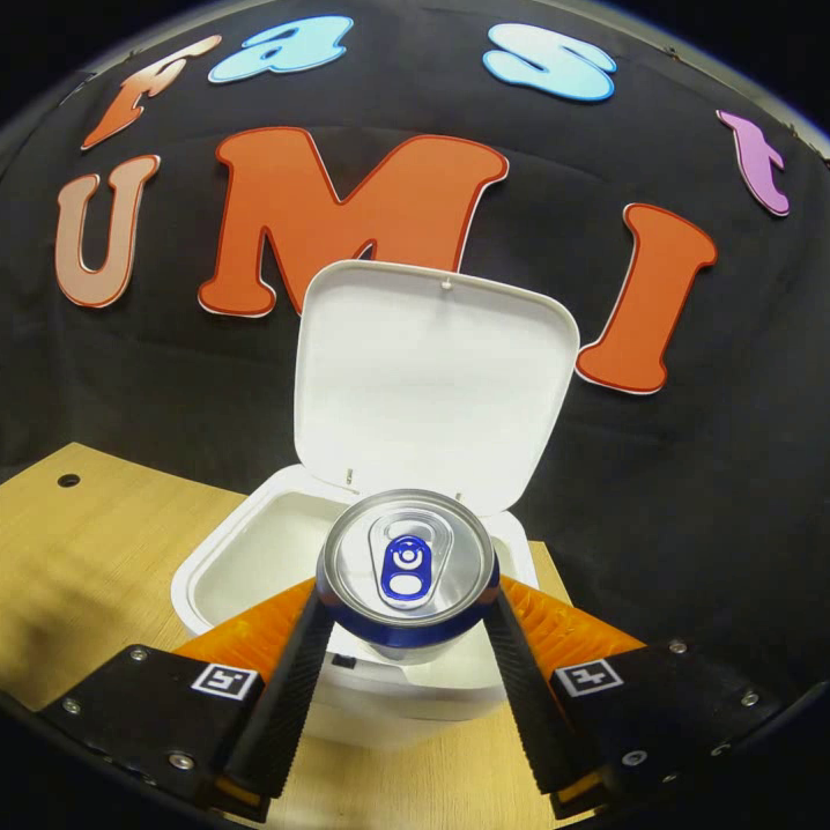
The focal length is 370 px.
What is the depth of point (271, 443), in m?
0.561
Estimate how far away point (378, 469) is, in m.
0.287
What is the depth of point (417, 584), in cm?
10.7
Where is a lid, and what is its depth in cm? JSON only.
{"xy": [437, 351], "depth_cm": 24.2}
